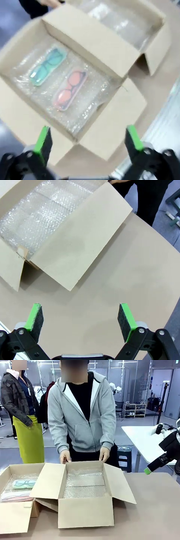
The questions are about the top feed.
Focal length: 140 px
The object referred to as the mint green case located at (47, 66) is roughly 16 cm long.
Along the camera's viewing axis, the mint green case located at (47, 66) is 47 cm out.
